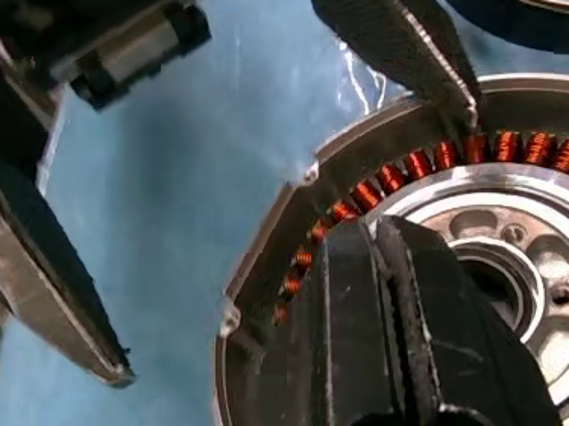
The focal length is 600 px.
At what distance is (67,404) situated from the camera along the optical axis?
181 millimetres

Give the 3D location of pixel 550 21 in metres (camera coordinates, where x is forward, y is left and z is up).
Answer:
(0.146, -0.067, 0.048)

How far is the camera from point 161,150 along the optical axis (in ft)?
0.732

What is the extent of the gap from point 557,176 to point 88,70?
0.318ft

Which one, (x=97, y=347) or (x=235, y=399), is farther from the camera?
(x=235, y=399)

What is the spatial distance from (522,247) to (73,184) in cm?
17.5

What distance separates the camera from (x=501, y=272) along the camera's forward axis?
0.343ft

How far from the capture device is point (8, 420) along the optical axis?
18.4 centimetres

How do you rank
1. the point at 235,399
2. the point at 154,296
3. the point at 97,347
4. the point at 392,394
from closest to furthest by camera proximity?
the point at 392,394, the point at 97,347, the point at 235,399, the point at 154,296

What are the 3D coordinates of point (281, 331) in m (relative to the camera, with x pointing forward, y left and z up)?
(0.073, 0.000, -0.014)

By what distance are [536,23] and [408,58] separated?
0.055 metres

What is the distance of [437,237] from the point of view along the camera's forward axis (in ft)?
0.260

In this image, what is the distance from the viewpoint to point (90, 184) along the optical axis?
228 mm

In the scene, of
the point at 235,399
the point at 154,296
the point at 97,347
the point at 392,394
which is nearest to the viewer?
the point at 392,394

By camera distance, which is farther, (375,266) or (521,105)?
(521,105)

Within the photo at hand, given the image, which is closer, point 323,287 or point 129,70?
point 323,287

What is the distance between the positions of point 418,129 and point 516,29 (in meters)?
0.051

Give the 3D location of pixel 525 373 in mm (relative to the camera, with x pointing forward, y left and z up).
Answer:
(61, -25, -16)

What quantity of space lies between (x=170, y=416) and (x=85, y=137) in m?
0.125

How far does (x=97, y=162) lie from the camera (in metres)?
0.233

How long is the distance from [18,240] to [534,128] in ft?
0.324

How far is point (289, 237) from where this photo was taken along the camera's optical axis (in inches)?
5.00

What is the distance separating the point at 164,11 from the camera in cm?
13.0
